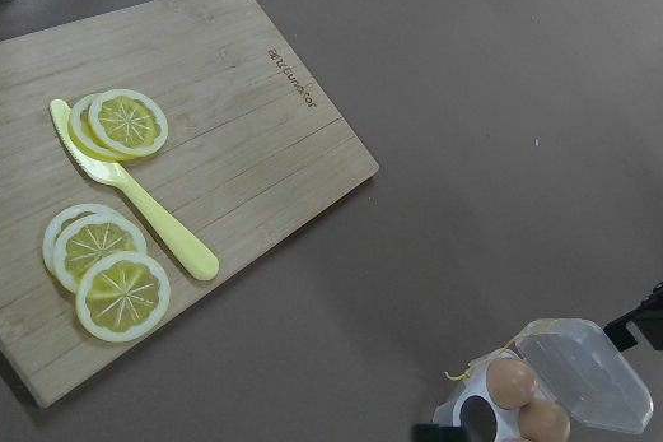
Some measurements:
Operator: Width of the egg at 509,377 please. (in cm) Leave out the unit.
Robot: 4.2
